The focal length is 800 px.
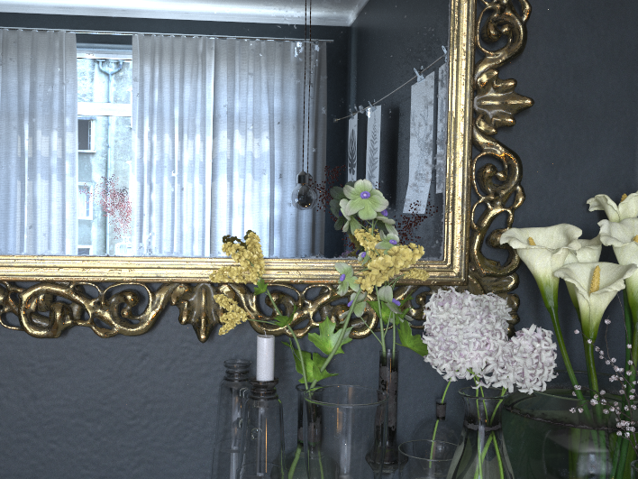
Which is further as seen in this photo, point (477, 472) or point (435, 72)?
point (435, 72)

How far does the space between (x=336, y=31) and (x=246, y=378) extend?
57 centimetres

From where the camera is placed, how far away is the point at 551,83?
1.36 m

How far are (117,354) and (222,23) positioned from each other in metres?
0.56

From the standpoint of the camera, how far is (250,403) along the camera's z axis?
44.5 inches

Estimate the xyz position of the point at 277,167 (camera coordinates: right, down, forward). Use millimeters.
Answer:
(-68, -116, 1285)

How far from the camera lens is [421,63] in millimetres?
1306

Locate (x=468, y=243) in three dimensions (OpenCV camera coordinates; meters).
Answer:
(0.24, 0.01, 1.31)

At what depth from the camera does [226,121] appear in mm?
1272

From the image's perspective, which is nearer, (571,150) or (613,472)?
(613,472)

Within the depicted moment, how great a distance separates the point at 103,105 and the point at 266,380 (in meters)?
0.50

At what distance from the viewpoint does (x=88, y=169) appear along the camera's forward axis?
4.10ft

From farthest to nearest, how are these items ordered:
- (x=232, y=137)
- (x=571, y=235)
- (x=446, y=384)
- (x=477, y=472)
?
(x=446, y=384) → (x=232, y=137) → (x=571, y=235) → (x=477, y=472)

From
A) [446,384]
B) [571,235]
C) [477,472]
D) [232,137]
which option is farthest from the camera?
[446,384]

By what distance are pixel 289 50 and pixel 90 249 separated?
17.6 inches

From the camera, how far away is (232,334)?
1309mm

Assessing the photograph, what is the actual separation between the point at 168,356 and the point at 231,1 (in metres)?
0.58

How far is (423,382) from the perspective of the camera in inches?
53.2

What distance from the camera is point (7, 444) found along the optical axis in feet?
4.18

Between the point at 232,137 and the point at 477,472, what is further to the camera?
the point at 232,137

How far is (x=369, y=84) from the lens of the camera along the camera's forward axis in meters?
1.30

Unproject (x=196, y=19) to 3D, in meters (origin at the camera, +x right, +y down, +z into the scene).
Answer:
(-0.19, -0.35, 1.26)

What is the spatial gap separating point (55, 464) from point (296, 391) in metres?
0.41
